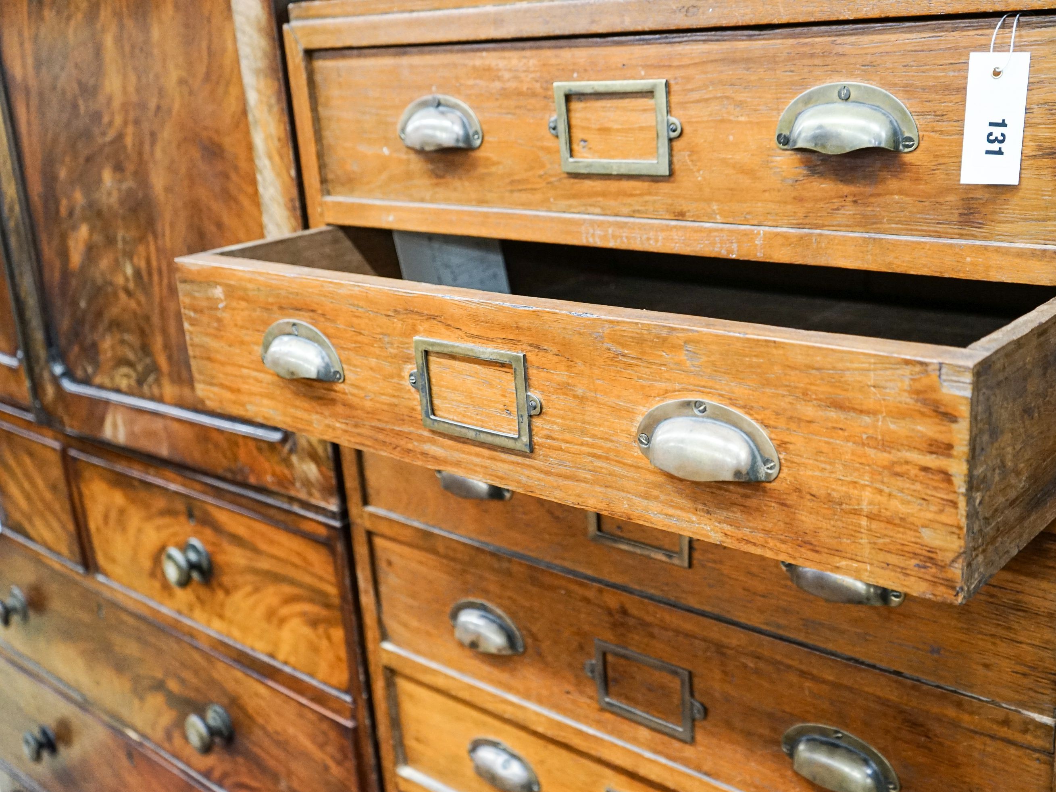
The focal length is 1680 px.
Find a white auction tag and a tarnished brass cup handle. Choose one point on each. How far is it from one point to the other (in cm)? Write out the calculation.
White auction tag: pixel (994, 119), depth ~ 96.1 cm
Tarnished brass cup handle: pixel (847, 120), depth ~ 99.2 cm
Gap in the image plane ~ 8.0 cm
Depth gap = 99.2 - 96.1 = 3.1 cm
Distance = sqrt(gap in the image plane**2 + depth gap**2) = sqrt(8.0**2 + 3.1**2) = 8.6 cm
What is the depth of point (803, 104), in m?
1.019
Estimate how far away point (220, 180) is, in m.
1.413
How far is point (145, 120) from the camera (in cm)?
145.3
